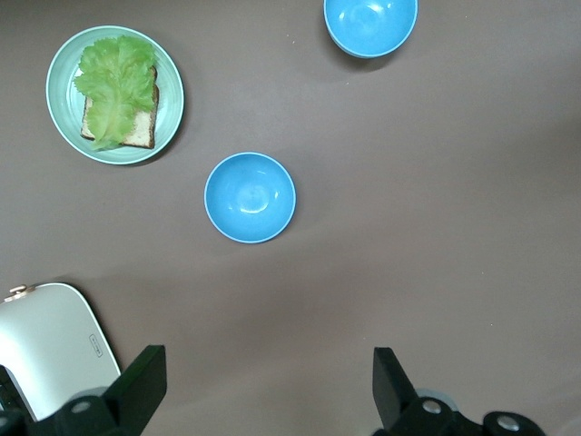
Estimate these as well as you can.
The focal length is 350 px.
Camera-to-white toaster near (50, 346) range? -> 46.5 centimetres
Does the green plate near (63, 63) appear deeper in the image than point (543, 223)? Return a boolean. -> false
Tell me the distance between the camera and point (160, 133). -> 54.6 centimetres
